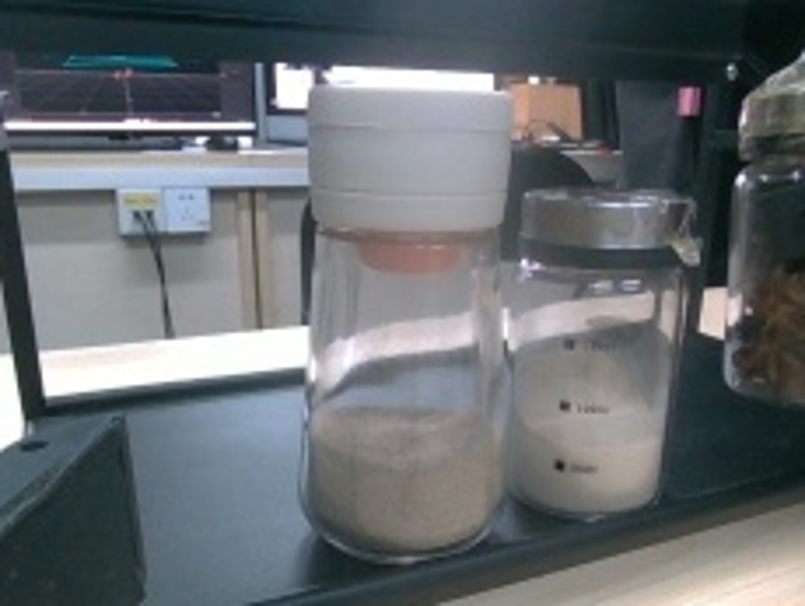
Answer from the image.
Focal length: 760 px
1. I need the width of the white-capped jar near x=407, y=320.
About 6.7 centimeters
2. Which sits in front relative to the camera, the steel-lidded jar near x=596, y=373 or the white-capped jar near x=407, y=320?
The white-capped jar
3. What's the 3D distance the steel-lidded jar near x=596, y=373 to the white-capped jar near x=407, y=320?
About 8.7 centimeters
